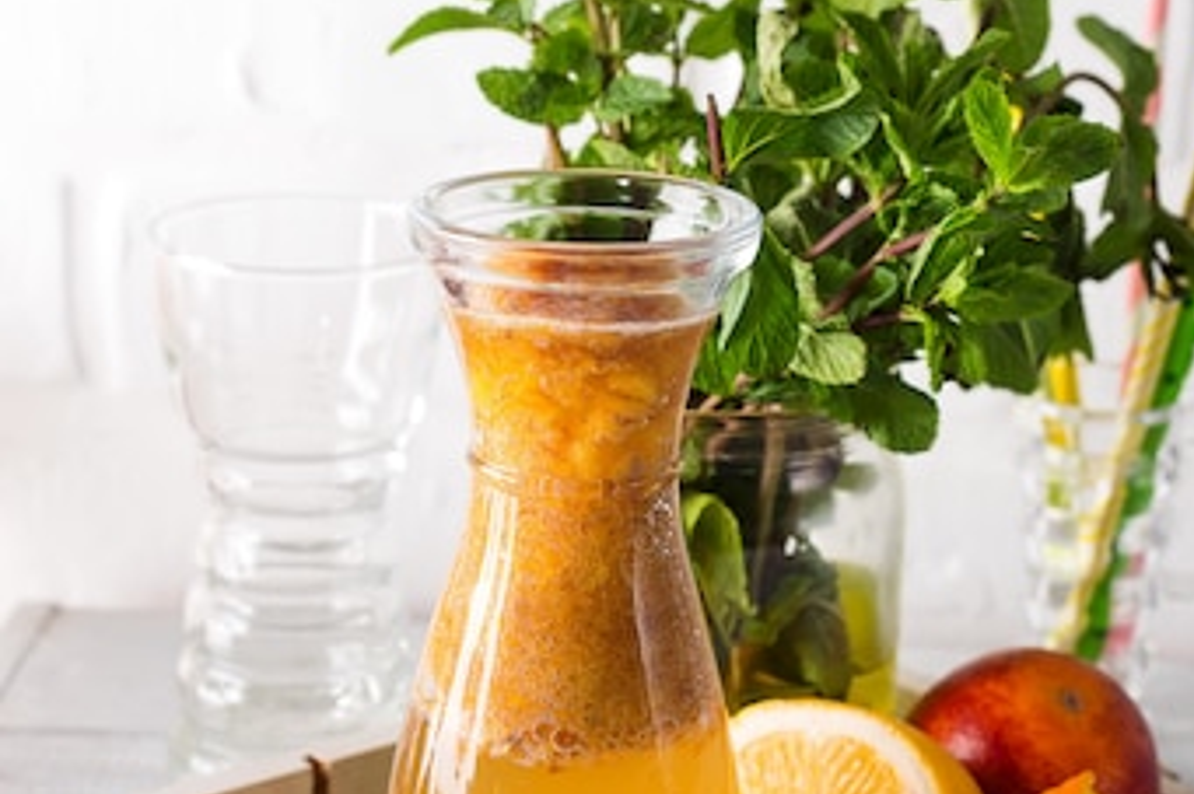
Q: From the camera's point of view, which is nearer: the empty drinking glass located at (295, 463) or the bunch of fresh mint located at (856, 148)? Return JSON.
A: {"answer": "bunch of fresh mint"}
Q: Could you estimate how far the glass carafe located at (565, 662) is from the camera? Give it in mm. A rough figure will do. Return JSON.
A: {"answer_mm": 982}
Q: I need the length of the empty drinking glass located at (295, 463). Give it in mm. A rough figure will do. Return JSON.
A: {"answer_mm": 154}
